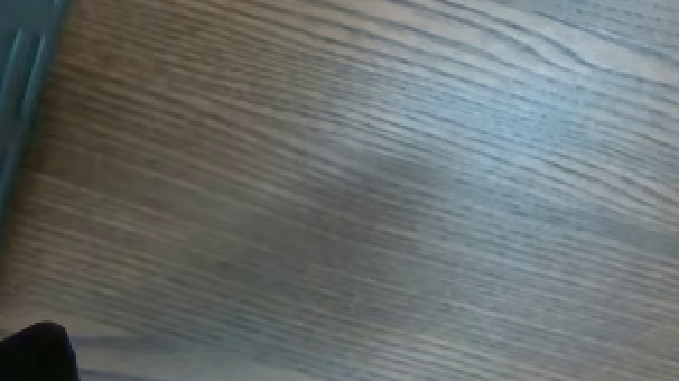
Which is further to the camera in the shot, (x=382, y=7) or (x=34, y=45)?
(x=382, y=7)

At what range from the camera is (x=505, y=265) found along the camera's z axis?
11.51 inches

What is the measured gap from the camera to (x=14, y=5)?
207 millimetres

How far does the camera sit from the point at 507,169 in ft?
0.94

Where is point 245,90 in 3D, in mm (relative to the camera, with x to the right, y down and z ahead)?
(-36, -39, 288)

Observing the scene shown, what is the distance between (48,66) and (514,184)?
18.4cm

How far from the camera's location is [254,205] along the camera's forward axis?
0.29 m

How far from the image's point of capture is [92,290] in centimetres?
29.8

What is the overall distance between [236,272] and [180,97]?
0.07m

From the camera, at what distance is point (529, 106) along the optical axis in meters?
0.28

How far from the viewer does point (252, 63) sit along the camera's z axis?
28.7 centimetres

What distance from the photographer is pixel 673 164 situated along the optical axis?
0.29 meters

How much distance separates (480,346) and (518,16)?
0.13 meters

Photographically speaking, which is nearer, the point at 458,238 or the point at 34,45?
the point at 34,45

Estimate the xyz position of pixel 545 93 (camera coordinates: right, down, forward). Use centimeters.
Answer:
(8.3, -3.9, 28.4)

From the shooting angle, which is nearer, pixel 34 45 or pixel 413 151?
pixel 34 45

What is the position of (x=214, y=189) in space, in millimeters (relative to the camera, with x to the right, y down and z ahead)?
(-47, -1, 292)

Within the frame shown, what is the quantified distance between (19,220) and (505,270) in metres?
0.19

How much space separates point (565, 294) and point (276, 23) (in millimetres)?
159

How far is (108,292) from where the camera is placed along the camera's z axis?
29.8cm

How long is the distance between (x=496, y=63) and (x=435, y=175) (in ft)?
0.17
